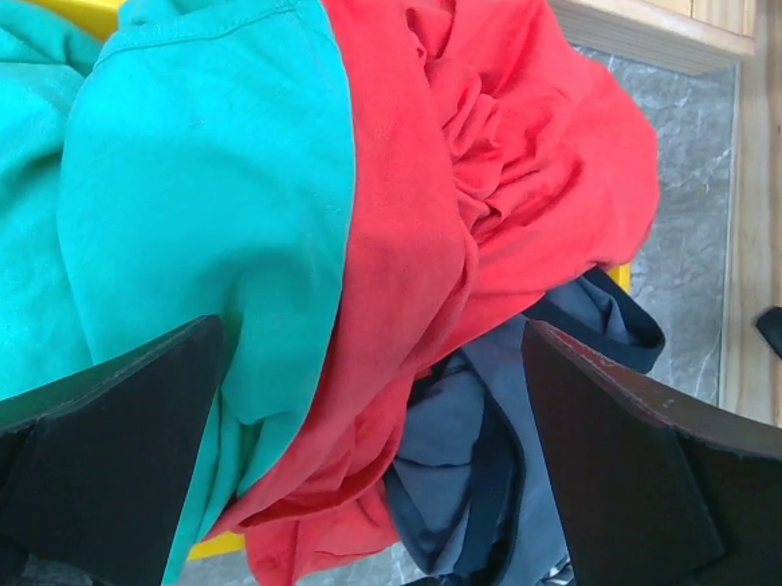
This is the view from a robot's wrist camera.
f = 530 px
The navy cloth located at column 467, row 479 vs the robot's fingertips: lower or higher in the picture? Lower.
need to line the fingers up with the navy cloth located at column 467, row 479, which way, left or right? right
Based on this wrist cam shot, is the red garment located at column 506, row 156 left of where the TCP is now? Nope.
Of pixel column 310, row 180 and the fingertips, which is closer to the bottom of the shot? The fingertips.
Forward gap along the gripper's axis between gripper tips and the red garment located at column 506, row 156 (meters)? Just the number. 0.123
